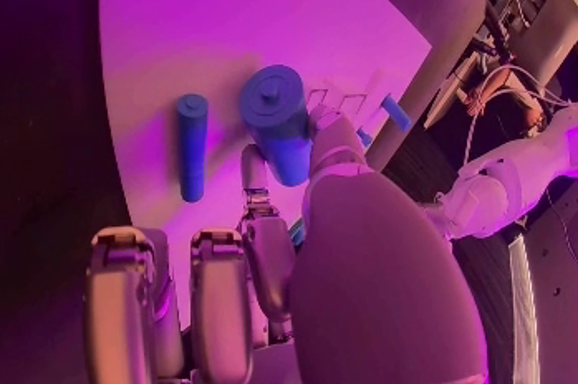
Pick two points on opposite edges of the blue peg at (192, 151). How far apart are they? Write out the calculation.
True size: about 4.9 cm
Edge pixels: (192, 95), (192, 202)
Size in pixels = 202 - 95 = 107 px
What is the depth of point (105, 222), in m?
0.094
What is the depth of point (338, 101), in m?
0.159
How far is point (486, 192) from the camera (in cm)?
29.3
